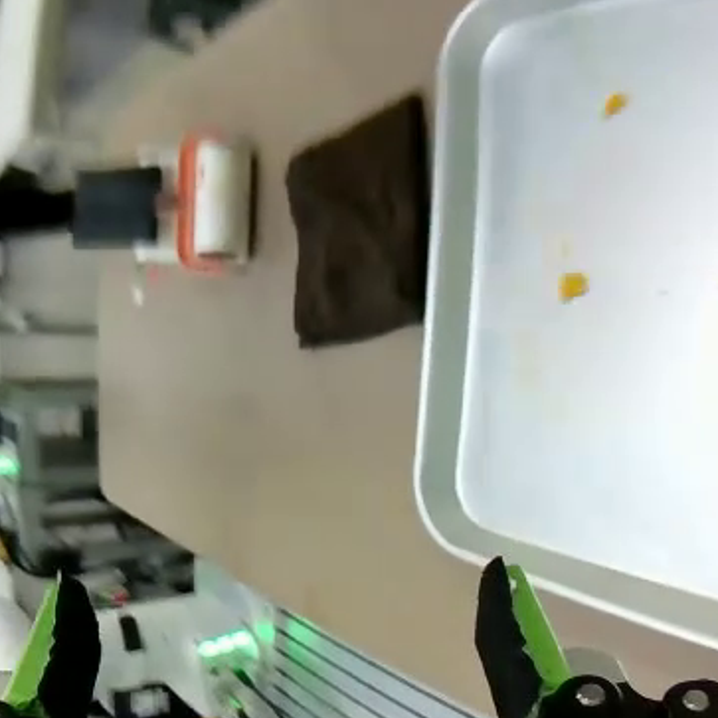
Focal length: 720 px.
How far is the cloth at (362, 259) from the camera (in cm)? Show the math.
Actual span ≈ 16.8 cm
Opposite edges: (355, 125), (367, 336)
Span in pixels = √((367 − 355)² + (336 − 125)²) = 211 px
Depth = focal length × actual span / span in pixels = 720 × 16.8 / 211 = 57.3 cm
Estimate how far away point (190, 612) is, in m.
0.988
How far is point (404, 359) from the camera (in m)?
0.520
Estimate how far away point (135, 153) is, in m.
0.982
